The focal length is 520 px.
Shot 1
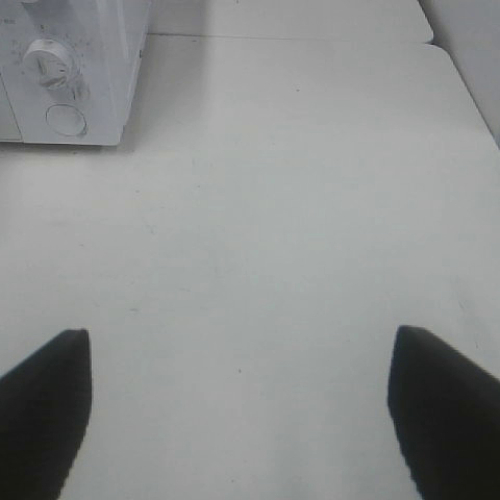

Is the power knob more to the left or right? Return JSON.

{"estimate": "left"}

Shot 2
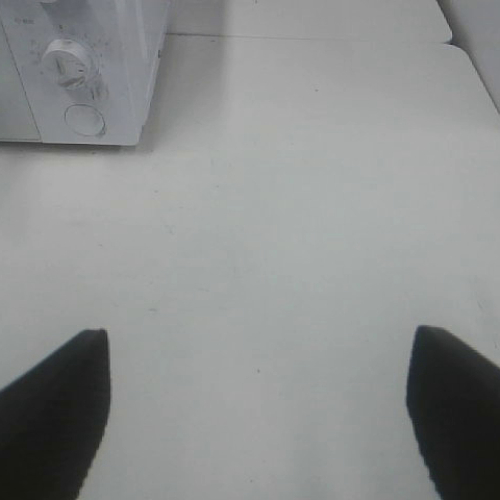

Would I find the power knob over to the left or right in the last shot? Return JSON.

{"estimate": "left"}

